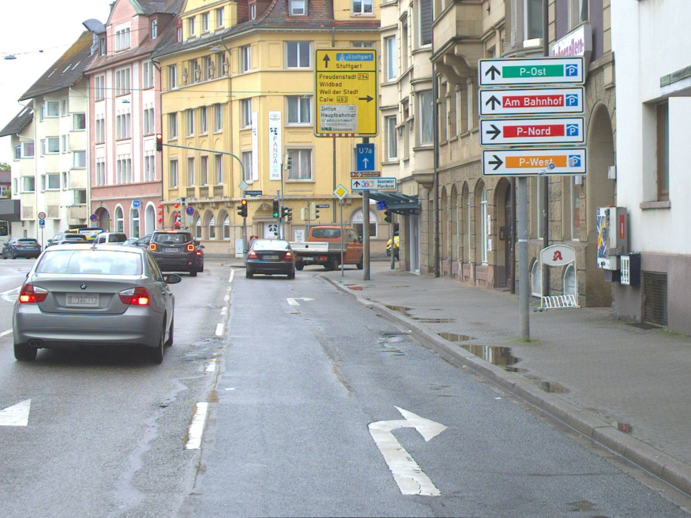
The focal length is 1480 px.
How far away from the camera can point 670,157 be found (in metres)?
23.2

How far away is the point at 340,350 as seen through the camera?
20.1 m

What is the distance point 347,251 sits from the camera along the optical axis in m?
64.6

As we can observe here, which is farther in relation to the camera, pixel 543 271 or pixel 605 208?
pixel 543 271

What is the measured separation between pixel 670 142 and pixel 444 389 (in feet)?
30.1

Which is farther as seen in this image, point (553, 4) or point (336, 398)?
point (553, 4)

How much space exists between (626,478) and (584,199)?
19577mm

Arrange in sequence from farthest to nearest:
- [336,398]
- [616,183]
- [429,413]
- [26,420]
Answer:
[616,183]
[336,398]
[429,413]
[26,420]

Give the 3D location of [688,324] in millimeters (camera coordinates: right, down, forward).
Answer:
(4953, 946, 21321)

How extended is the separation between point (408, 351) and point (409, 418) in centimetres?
815

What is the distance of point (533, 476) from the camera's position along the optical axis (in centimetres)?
996

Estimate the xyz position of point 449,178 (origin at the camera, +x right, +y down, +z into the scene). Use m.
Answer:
(3.38, -2.59, 48.09)

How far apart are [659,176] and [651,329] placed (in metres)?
2.93

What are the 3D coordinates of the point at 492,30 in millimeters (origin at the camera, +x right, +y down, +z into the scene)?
(3868, -5953, 38798)

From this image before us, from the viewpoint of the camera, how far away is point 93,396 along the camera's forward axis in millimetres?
13855

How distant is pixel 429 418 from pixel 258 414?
1485 mm

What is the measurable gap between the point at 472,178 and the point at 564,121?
2248 centimetres

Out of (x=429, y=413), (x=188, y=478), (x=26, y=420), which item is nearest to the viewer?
(x=188, y=478)

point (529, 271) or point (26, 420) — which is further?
point (529, 271)

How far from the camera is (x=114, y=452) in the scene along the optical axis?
1046 cm

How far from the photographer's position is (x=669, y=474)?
1005 cm

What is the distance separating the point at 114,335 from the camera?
16.4 metres

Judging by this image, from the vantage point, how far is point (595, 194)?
27487 millimetres
